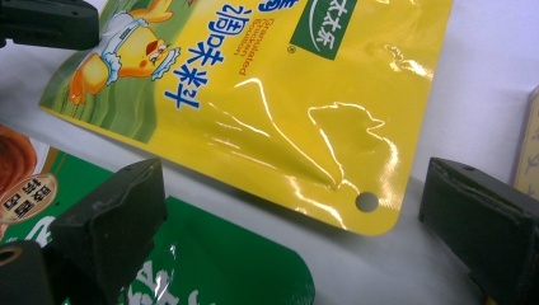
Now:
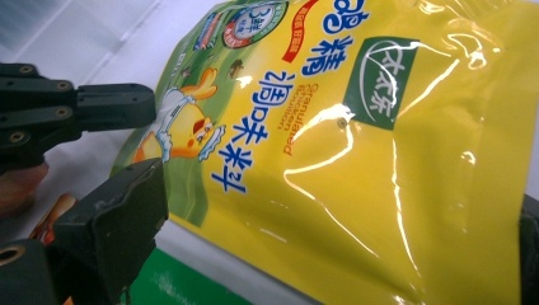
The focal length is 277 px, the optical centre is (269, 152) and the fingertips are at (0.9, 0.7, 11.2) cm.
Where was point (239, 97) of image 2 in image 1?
[195, 24]
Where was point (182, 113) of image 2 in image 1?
[133, 36]
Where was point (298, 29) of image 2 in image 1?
out of view
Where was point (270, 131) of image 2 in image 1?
[225, 56]
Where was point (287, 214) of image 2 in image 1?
[236, 125]
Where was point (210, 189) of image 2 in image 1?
[161, 107]
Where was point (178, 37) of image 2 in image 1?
out of view
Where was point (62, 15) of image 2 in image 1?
out of view
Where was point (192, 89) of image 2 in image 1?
[143, 12]
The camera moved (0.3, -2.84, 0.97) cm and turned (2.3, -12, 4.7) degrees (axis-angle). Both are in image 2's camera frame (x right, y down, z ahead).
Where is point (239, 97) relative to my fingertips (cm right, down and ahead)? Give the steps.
Same point in image 1: (195, 24)
Lens distortion: small
Without the rotation = (195, 24) rotated by (-2.3, 12, -4.7) degrees = (246, 45)
Disparity in y = 45 - 97 = -52 px
Pixels from centre = 45 - 152 = -107 px
Depth = (focal length × move down - pixels from centre × move ahead) / disparity = (277 × (-2.84) - (-107) × 0.97) / (-52) = (-786.68 - (-103.79)) / (-52) = -682.89 / (-52) = 13.1 cm
Right of the camera = (x - centre x) × depth / focal length = (239 - 269) × 13.1 / 277 = -1.4 cm
Down from the camera = (y - centre y) × depth / focal length = (97 - 152) × 13.1 / 277 = -2.6 cm
From the fingertips = (right, down, depth) - fingertips = (-1.4, -2.6, 13.1) - (0.9, 0.7, 11.2) = (-2.3, -3.3, 1.9) cm
Between the fingers? no
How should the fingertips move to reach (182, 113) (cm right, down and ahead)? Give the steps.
Same point in image 1: (133, 36)
Lens distortion: small
Without the rotation = (133, 36) rotated by (-2.3, 12, -4.7) degrees = (193, 65)
Disparity in y = 65 - 113 = -48 px
Pixels from centre = 65 - 152 = -87 px
Depth = (focal length × move down - pixels from centre × move ahead) / disparity = (277 × (-2.84) - (-87) × 0.97) / (-48) = (-786.68 - (-84.39)) / (-48) = -702.29 / (-48) = 14.6 cm
Right of the camera = (x - centre x) × depth / focal length = (182 - 269) × 14.6 / 277 = -4.6 cm
Down from the camera = (y - centre y) × depth / focal length = (113 - 152) × 14.6 / 277 = -2.1 cm
From the fingertips = (right, down, depth) - fingertips = (-4.6, -2.1, 14.6) - (0.9, 0.7, 11.2) = (-5.5, -2.8, 3.4) cm
Between the fingers? no
